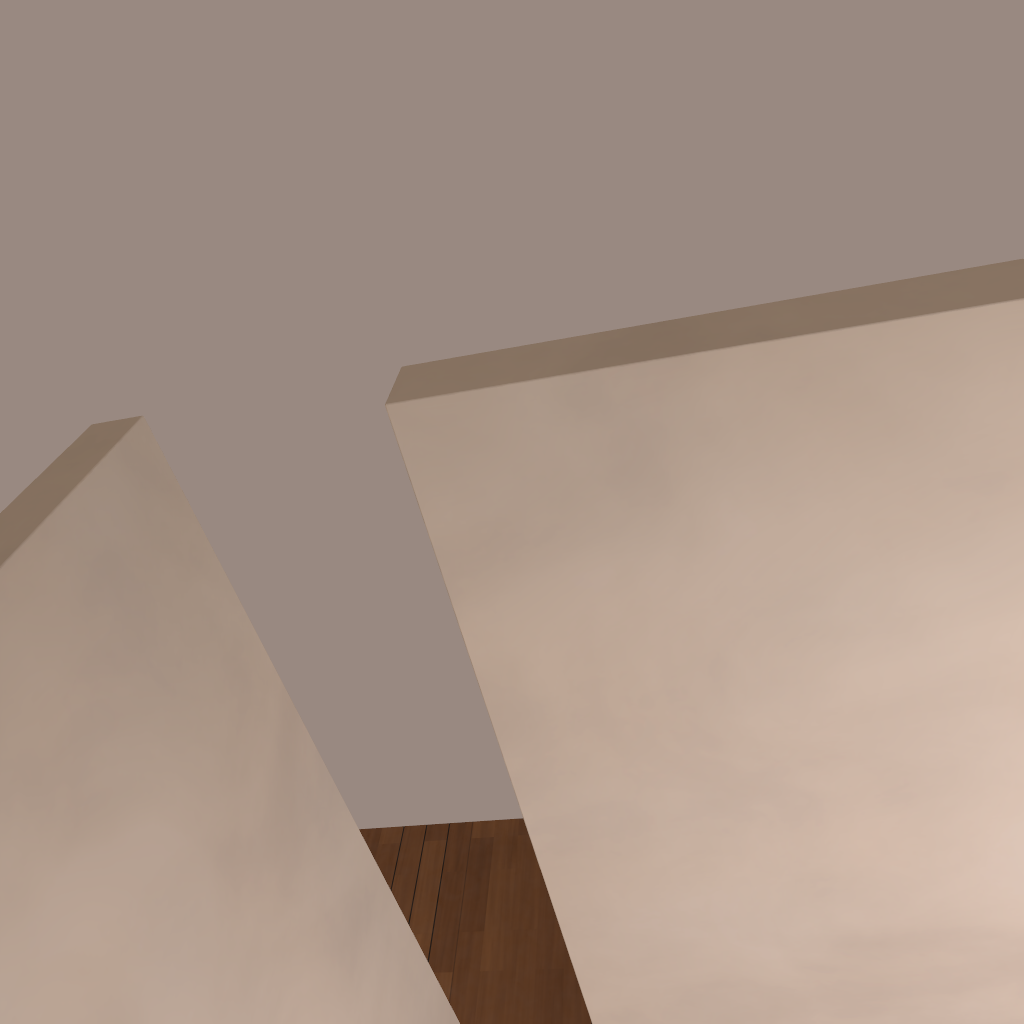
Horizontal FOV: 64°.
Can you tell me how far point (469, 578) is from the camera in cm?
82.2

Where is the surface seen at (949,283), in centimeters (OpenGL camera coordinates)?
(36.0, 18.8, -67.3)

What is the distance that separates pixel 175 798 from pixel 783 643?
62.2cm

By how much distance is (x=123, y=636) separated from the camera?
748 mm

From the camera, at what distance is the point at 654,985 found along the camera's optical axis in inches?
49.39

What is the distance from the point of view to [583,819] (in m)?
1.032

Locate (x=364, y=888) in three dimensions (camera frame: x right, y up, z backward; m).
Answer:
(-0.214, -0.547, -1.189)

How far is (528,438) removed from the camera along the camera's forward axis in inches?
28.55

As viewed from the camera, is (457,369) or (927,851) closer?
(457,369)

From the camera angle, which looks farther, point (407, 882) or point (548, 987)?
point (407, 882)

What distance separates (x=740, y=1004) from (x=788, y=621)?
0.794 m

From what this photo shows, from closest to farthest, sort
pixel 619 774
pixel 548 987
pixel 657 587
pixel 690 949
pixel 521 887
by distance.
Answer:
pixel 657 587
pixel 619 774
pixel 690 949
pixel 548 987
pixel 521 887

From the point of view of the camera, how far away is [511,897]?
279.7cm

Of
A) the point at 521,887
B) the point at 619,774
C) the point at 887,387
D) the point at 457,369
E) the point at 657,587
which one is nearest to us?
the point at 887,387

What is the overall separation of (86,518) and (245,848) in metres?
0.413

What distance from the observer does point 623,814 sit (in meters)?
1.020

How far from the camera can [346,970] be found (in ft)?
3.600

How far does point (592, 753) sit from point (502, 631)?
21.4 centimetres

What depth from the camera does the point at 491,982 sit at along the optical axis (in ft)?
8.452

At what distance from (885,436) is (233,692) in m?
0.718

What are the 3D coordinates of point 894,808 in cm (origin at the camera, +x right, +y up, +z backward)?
(45.6, -35.3, -97.5)

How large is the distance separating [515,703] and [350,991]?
515 mm

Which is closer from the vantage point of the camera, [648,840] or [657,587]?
[657,587]
